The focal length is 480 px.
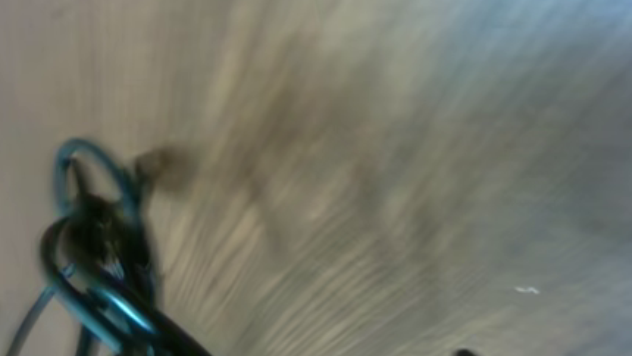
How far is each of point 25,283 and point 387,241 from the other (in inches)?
27.16

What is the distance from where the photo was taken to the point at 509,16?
0.414ft

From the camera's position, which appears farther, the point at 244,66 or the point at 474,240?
the point at 244,66

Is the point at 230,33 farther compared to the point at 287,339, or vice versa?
the point at 287,339

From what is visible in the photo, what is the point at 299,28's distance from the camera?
0.173m

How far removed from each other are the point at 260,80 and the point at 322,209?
5.9cm

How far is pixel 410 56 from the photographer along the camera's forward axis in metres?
0.149

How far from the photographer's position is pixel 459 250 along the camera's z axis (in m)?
0.164

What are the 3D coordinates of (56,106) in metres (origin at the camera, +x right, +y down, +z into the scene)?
(-0.189, -0.052, 0.346)

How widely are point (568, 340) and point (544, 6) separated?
0.331 ft

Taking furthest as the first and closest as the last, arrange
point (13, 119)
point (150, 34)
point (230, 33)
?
1. point (13, 119)
2. point (150, 34)
3. point (230, 33)

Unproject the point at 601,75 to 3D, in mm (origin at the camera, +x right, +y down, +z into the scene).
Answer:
(69, -25, 117)

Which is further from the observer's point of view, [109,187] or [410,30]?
[109,187]

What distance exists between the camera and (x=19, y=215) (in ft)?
1.790

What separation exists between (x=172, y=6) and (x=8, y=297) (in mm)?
847

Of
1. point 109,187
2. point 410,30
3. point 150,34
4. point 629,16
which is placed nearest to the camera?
point 629,16

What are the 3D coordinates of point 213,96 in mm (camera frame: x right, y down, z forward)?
(-47, -37, 219)

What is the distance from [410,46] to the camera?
0.147 meters

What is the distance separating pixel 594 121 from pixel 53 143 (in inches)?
14.98

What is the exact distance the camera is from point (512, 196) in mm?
144

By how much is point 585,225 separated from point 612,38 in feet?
0.165

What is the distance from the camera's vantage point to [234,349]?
12.07 inches

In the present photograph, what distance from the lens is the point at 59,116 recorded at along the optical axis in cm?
34.9
